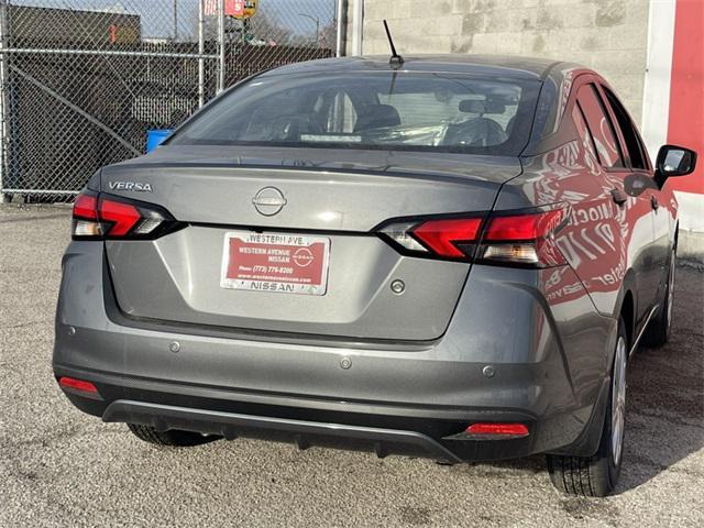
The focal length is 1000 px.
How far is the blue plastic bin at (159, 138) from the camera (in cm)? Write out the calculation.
Opposite edges: (146, 151), (172, 129)
Real size ≈ 33.0 cm
Apparent size = sqrt((172 - 146)^2 + (151 - 129)^2) = 34 px
Depth = focal length * real size / apparent size = 1000 * 33.0 / 34 = 970.6 cm
